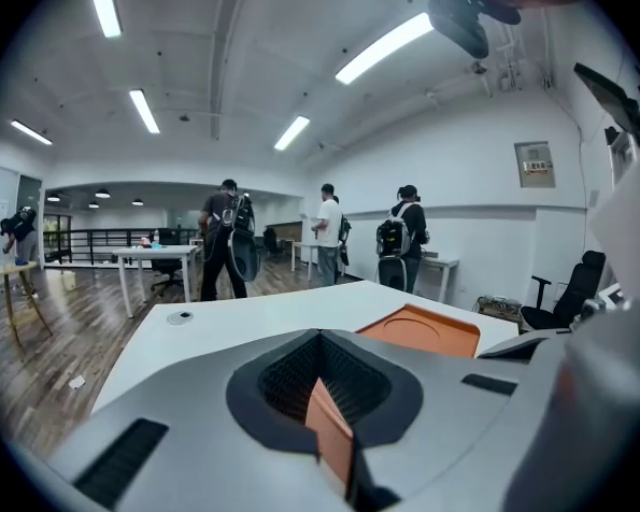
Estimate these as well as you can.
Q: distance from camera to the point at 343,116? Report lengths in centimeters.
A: Maybe 249.1 centimeters.
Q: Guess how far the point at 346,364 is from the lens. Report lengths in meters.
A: It's roughly 0.078 meters from the lens.
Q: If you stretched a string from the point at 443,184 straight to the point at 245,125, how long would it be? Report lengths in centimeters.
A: About 400.5 centimeters.
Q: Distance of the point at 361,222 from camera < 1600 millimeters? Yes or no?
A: no
